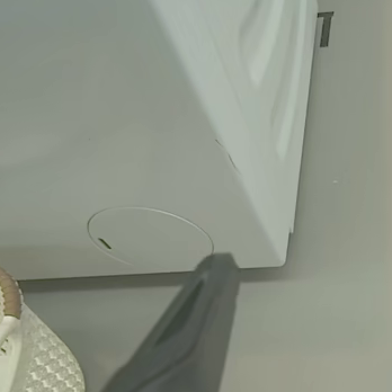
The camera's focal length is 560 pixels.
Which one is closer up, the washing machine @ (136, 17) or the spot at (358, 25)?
the washing machine @ (136, 17)
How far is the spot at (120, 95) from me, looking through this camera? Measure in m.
0.378 meters
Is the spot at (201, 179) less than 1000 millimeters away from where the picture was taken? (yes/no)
yes
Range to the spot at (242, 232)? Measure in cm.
48.7 centimeters
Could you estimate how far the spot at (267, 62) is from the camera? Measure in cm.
48.9 centimeters
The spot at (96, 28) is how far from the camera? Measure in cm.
33.6 centimeters
